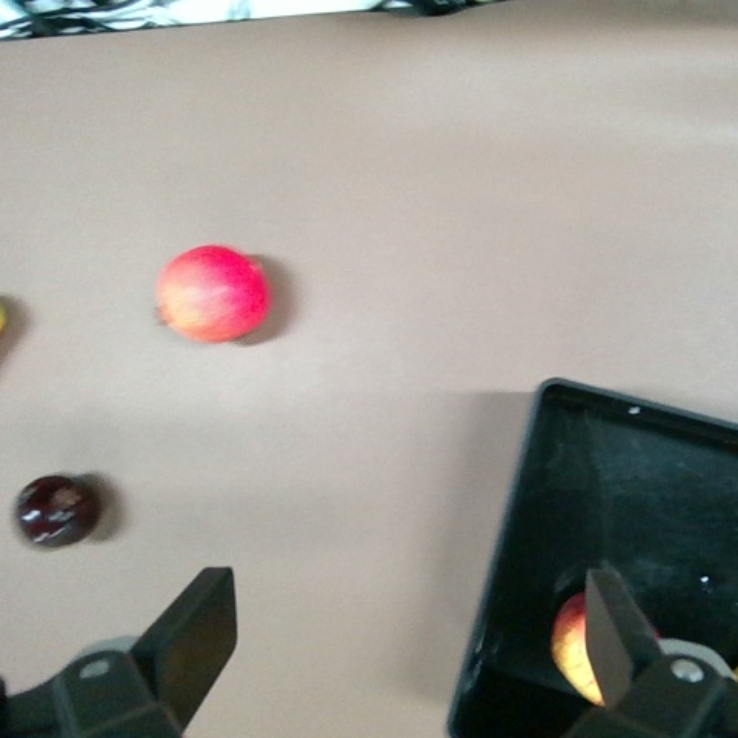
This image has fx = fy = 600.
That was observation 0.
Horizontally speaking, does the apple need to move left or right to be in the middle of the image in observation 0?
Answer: Right.
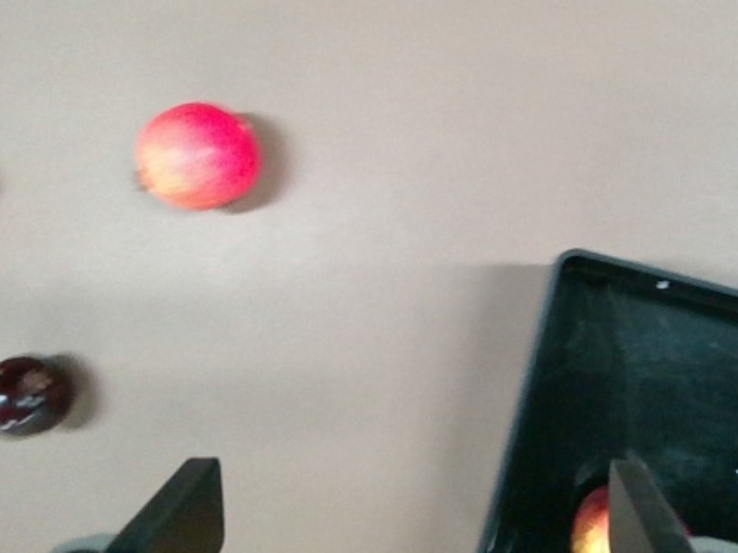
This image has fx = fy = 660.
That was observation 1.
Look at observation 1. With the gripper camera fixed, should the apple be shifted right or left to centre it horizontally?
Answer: Right.
